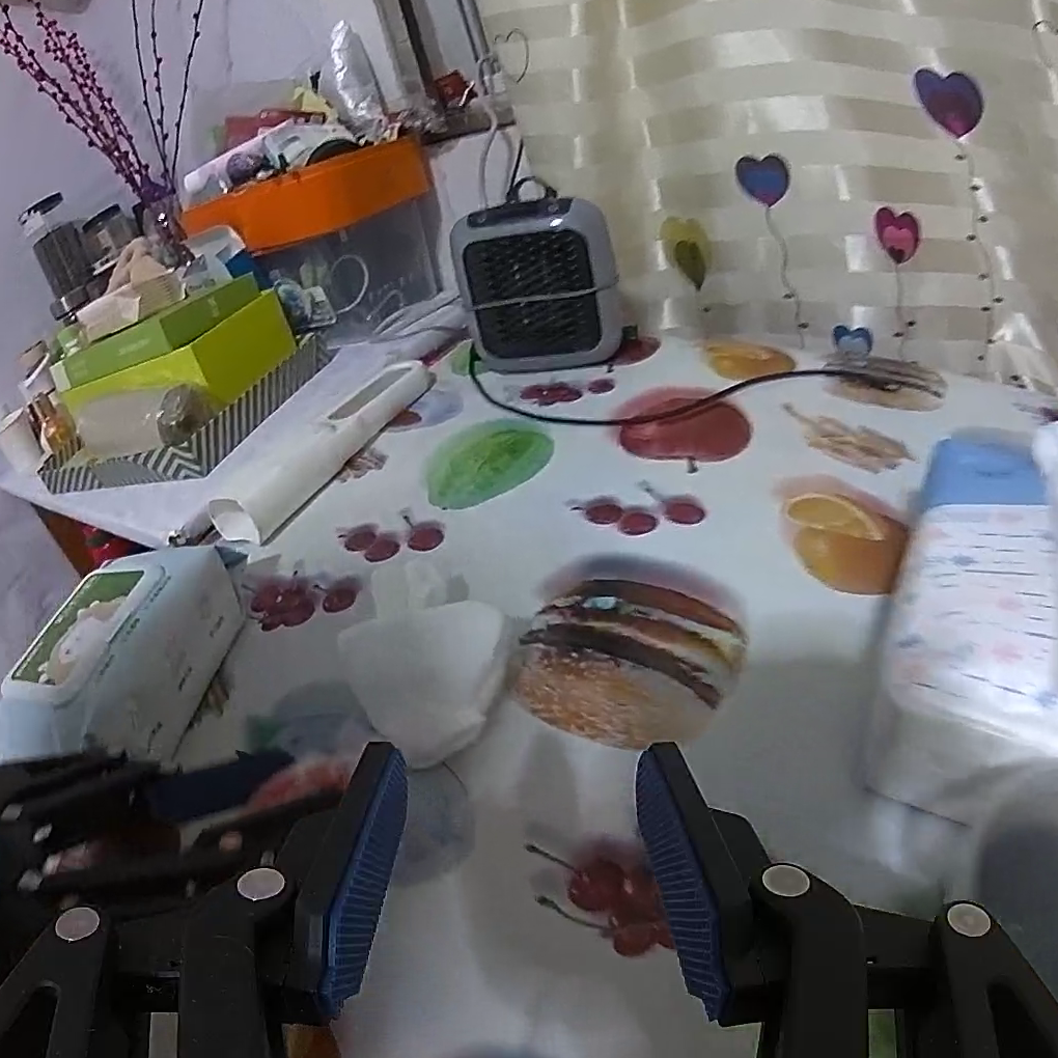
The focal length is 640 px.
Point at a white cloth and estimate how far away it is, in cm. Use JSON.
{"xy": [433, 677], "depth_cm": 24.1}
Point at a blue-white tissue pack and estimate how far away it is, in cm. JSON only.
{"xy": [1008, 651], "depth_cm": 13.4}
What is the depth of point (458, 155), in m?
0.599
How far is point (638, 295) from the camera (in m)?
0.549
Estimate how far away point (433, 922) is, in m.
0.191
